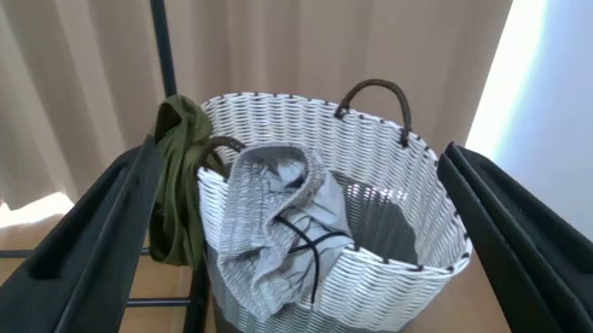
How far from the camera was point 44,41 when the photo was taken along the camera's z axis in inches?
33.17

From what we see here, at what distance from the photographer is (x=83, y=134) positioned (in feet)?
3.230

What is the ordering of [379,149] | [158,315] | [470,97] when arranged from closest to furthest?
[379,149] → [158,315] → [470,97]

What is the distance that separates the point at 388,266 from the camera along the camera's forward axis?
16.45 inches

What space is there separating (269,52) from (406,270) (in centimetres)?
70.0

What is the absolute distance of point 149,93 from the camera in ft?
3.159

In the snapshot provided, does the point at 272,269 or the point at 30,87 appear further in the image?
the point at 30,87

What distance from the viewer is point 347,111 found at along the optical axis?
2.227ft

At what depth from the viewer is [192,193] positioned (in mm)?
541

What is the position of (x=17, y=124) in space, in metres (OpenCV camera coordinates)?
(-0.694, -0.104, 0.932)

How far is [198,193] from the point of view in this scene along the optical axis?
0.543 meters

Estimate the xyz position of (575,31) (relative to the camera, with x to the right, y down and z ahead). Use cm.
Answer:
(55.6, -26.8, 80.9)

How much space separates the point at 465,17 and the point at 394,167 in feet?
1.755

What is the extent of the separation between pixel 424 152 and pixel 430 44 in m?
0.557

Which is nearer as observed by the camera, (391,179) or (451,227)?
(451,227)

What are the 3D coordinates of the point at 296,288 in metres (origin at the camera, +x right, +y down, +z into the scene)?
(0.000, 0.139, 0.441)

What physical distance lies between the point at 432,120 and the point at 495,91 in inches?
6.83

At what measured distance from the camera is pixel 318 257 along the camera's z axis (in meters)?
0.422

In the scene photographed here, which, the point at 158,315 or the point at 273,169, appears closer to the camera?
the point at 273,169

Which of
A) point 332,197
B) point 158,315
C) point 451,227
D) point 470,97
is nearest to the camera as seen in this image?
point 332,197

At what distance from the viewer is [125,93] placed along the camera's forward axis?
952 millimetres

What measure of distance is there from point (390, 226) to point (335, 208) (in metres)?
0.311

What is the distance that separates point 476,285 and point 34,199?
1.168 meters
